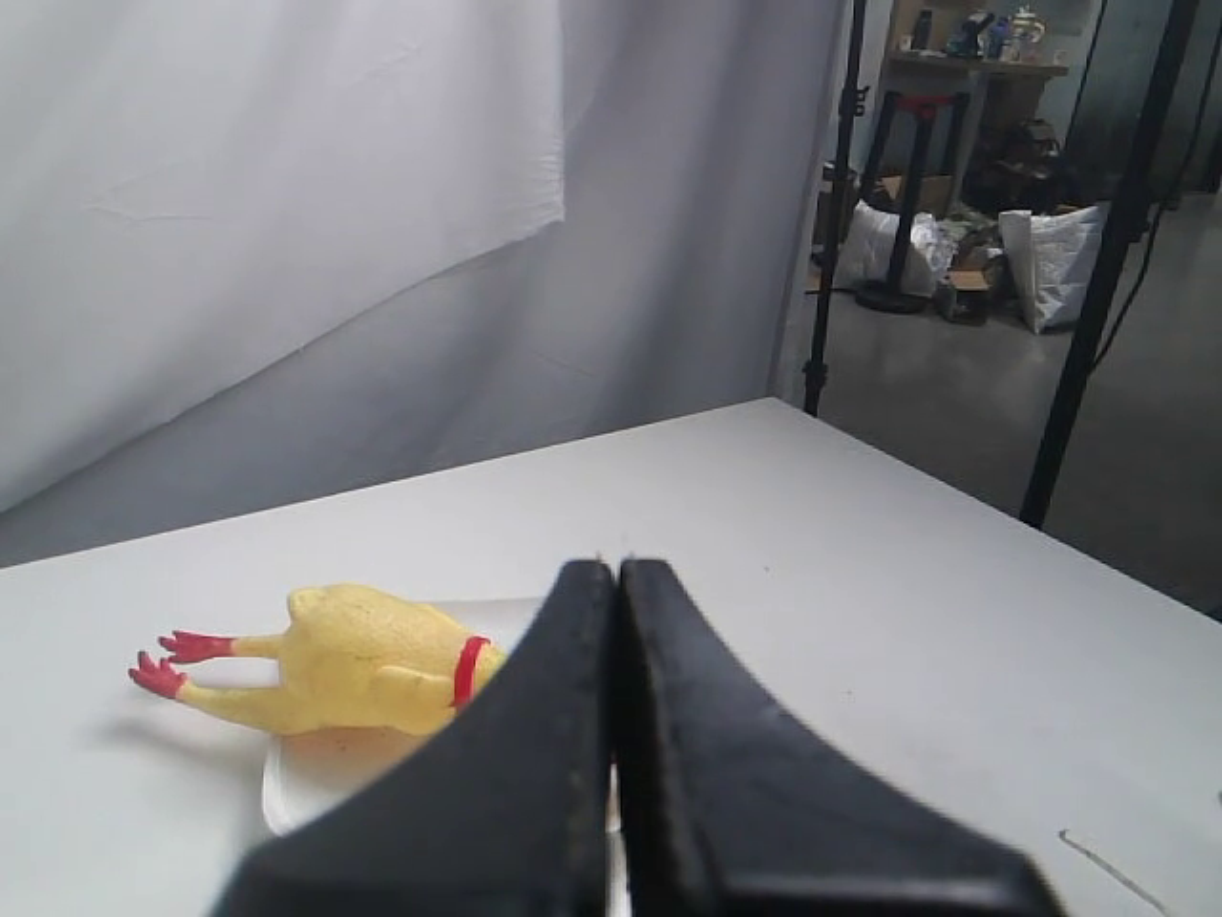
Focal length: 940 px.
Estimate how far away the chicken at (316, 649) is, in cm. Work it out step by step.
True size ≈ 8.1 cm
Edge pixels: (316, 589), (316, 728)
Size in the image = 728 − 589 = 139 px
Distance from the camera = focal length × true size / size in the image = 940 × 8.1 / 139 = 54.8 cm
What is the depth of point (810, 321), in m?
1.548
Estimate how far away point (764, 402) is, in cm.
118.8
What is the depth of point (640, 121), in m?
1.183
